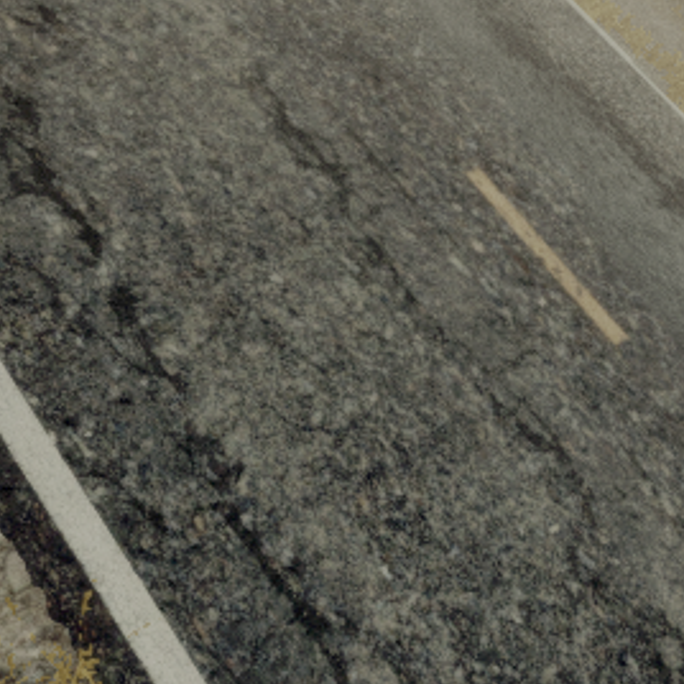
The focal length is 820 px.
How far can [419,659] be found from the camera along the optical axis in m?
3.52

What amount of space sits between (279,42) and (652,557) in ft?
13.0

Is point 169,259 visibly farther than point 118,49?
No

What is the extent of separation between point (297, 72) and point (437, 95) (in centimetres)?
119

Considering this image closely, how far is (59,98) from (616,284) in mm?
3801

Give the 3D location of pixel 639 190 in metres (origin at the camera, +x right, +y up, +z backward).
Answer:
(2.32, 1.18, -6.81)

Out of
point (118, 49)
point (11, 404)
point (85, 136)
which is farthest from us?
point (118, 49)

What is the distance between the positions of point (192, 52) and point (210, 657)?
12.0 feet

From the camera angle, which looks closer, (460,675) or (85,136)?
(460,675)

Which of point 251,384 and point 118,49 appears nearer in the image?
point 251,384

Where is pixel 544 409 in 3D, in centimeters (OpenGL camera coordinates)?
(112, -40, -474)

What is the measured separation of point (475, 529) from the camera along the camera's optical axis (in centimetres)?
404

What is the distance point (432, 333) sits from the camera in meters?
4.67

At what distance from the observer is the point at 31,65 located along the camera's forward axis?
445 cm

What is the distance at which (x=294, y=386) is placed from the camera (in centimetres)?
403

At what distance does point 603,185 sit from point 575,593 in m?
3.56

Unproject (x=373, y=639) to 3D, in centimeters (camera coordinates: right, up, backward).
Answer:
(12, -128, -348)

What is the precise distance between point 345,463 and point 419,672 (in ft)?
3.25

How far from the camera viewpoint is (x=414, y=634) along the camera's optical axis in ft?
11.7

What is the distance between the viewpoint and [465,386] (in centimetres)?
455

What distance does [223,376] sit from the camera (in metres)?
3.87

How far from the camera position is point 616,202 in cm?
649

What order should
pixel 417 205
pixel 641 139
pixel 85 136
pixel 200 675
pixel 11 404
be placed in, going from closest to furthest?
pixel 200 675
pixel 11 404
pixel 85 136
pixel 417 205
pixel 641 139
